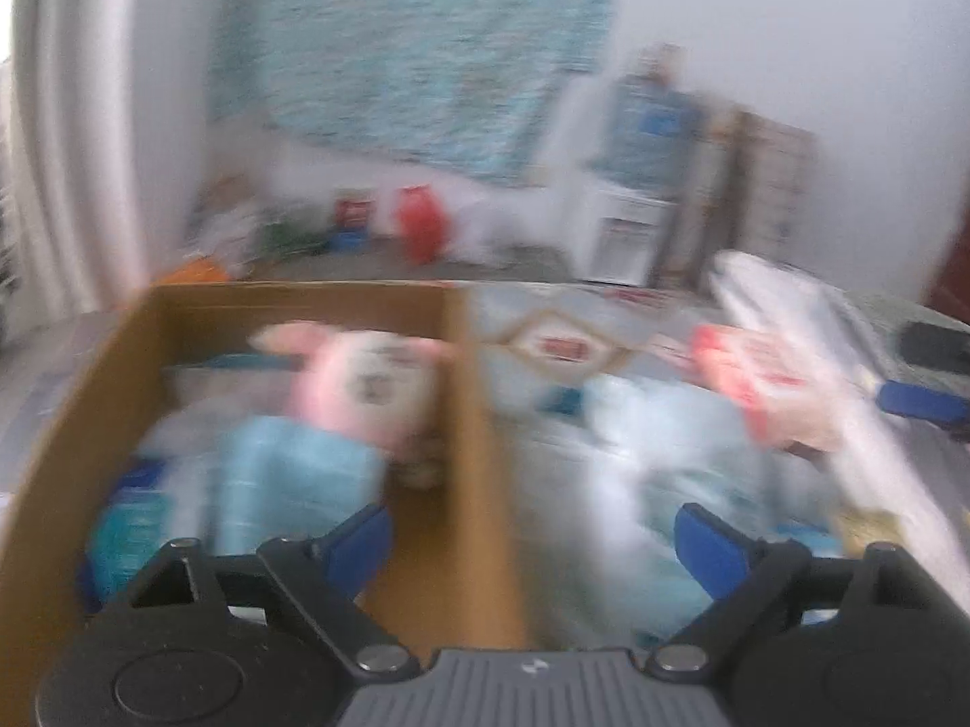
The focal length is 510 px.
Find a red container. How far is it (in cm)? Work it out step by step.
Pixel: (420, 223)
Opposite edges: (400, 229), (447, 218)
Size in pixels = sqrt((447 - 400)**2 + (229 - 218)**2) = 48 px
Physical size ~ 16.7 cm
Distance = focal length * physical size / size in pixels = 510 * 16.7 / 48 = 177.4 cm
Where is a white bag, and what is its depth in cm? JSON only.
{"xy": [800, 297], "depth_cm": 67.8}
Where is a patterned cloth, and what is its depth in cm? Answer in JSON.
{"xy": [563, 344], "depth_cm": 59.1}
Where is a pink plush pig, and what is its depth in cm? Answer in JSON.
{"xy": [366, 385], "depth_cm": 32.2}
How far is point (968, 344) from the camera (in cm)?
15.6
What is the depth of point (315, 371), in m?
0.336
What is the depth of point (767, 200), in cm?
170.3
